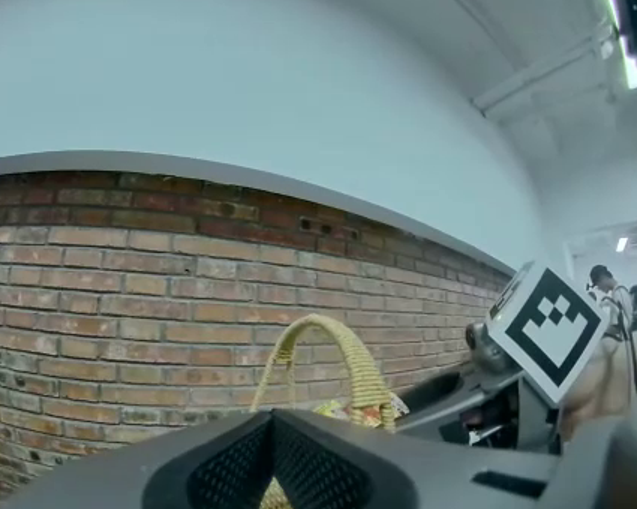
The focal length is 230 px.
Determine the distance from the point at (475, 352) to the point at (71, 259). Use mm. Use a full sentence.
Measured in 3D, the distance from the point at (475, 352) to the point at (71, 259) is 789 mm.

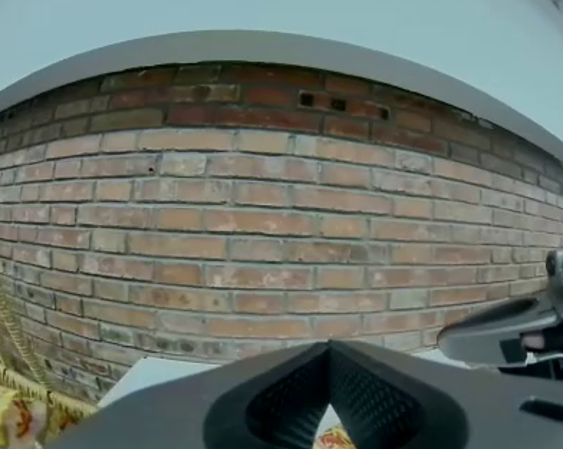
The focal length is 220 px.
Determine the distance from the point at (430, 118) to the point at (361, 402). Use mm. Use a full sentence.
Measured in 3D, the distance from the point at (430, 118) to the point at (361, 402) is 652 mm.

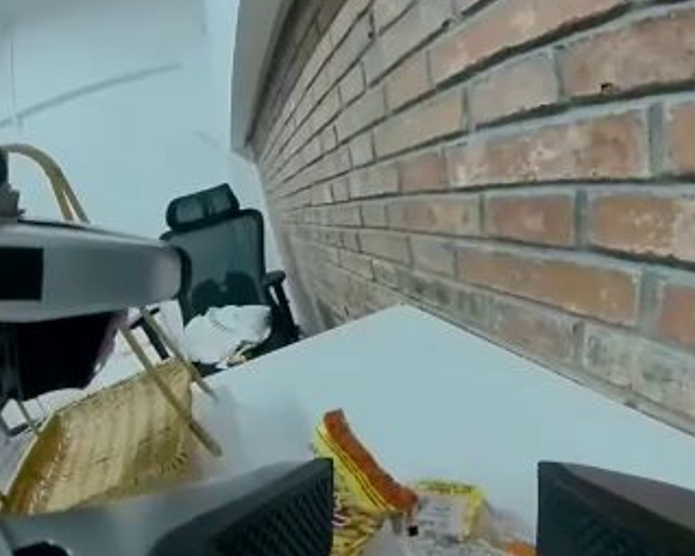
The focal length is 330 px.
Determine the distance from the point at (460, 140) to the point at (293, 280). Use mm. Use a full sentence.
Measured in 3D, the distance from the point at (460, 140) to the point at (293, 280) is 1734 mm.

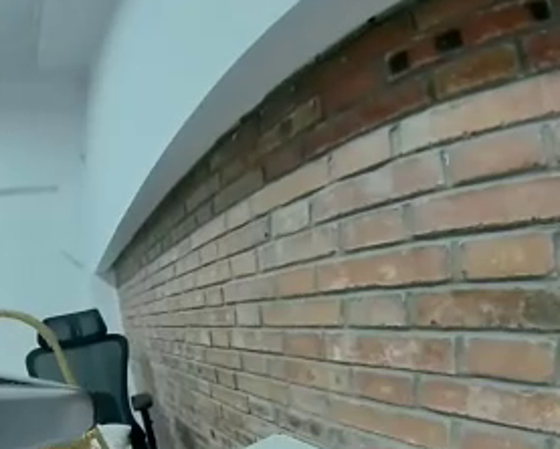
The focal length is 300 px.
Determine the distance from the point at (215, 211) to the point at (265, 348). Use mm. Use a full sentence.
Measured in 3D, the distance from the point at (215, 211) to the point at (265, 348) is 394 mm.

